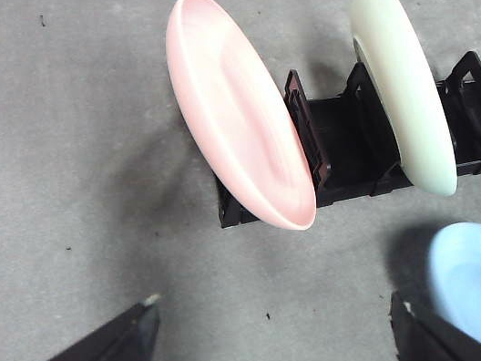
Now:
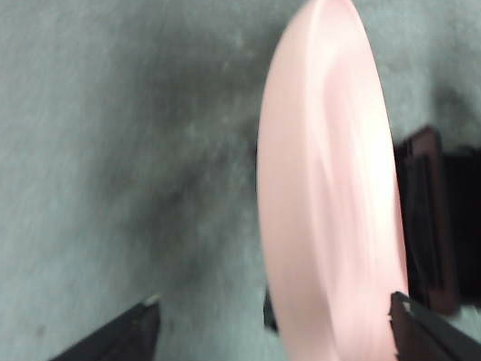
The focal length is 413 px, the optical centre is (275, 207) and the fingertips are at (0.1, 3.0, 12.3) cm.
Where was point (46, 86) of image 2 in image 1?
[48, 104]
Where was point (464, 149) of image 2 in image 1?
[336, 96]
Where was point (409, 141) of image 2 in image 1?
[287, 89]
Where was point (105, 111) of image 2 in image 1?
[88, 113]
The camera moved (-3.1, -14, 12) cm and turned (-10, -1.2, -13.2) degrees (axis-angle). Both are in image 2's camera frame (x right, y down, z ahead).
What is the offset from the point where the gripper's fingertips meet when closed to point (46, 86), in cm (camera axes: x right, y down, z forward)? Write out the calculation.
In image 1: (48, 104)
Lens distortion: small
Without the rotation = (48, 104) rotated by (10, 1.2, 13.2) degrees = (83, -28)
Shift in y = -28 - 86 = -114 px
Pixels from centre = -28 - 207 = -235 px
Depth = (focal length * move down - pixels from centre * move ahead) / shift = (413 * (-14) - (-235) * 12) / (-114) = (-5782 - (-2820)) / (-114) = -2962 / (-114) = 26.0 cm
Right of the camera = (x - centre x) * depth / focal length = (46 - 275) * 26.0 / 413 = -14.4 cm
Down from the camera = (y - centre y) * depth / focal length = (86 - 207) * 26.0 / 413 = -7.6 cm
From the fingertips = (right, down, depth) - fingertips = (-14.4, -7.6, 26.0) - (0.1, 3.0, 12.3) = (-14.5, -10.6, 13.7) cm
Between the fingers? no
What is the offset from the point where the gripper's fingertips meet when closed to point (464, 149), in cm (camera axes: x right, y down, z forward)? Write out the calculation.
In image 1: (336, 96)
Lens distortion: small
Without the rotation = (336, 96) rotated by (10, 1.2, 13.2) degrees = (383, 34)
Shift in y = 34 - 149 = -115 px
Pixels from centre = 34 - 207 = -173 px
Depth = (focal length * move down - pixels from centre * move ahead) / shift = (413 * (-14) - (-173) * 12) / (-115) = (-5782 - (-2076)) / (-115) = -3706 / (-115) = 32.2 cm
Right of the camera ≈ 14.6 cm
Down from the camera ≈ -4.4 cm
From the fingertips = (right, down, depth) - fingertips = (14.6, -4.4, 32.2) - (0.1, 3.0, 12.3) = (14.5, -7.4, 19.9) cm
Between the fingers? no
